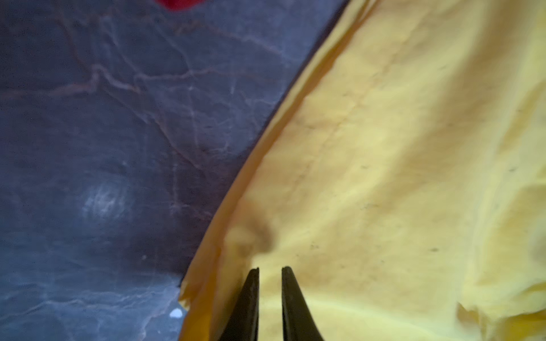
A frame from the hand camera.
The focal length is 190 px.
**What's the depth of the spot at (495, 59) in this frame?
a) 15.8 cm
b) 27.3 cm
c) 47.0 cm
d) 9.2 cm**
d

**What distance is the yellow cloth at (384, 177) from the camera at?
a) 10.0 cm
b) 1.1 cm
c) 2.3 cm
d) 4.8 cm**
a

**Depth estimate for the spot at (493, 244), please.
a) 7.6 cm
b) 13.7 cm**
b

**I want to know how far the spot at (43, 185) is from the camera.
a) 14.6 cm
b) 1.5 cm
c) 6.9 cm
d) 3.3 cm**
c

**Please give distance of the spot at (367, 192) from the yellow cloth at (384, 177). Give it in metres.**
0.011 m

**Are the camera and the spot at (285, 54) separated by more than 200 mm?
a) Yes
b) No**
b

